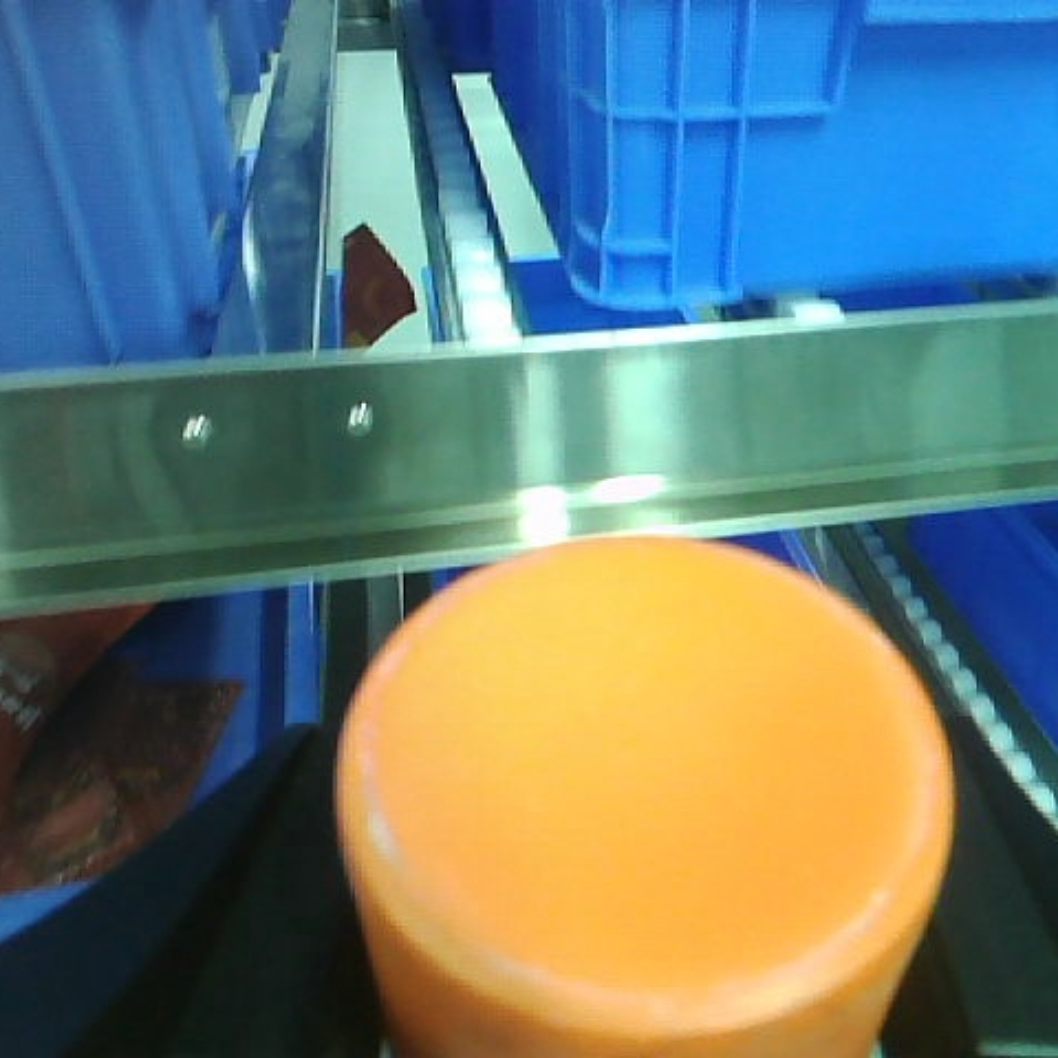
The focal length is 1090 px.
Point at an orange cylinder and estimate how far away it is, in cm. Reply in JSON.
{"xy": [638, 794], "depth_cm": 7.9}
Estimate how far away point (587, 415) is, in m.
0.428
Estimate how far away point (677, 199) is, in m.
0.482
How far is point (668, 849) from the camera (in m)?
0.076
